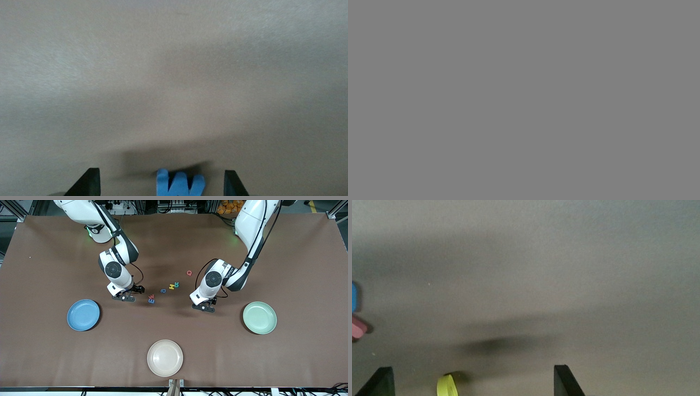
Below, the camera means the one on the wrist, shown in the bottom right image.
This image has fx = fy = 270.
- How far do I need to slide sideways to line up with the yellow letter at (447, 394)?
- Approximately 2.1 cm left.
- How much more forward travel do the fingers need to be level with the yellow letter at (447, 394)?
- Estimated 2.3 cm.
